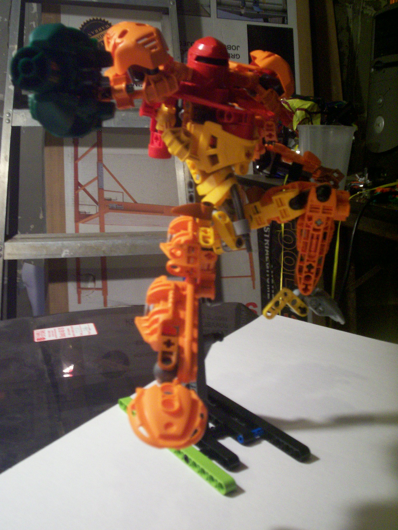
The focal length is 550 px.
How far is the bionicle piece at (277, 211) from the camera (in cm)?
35.6
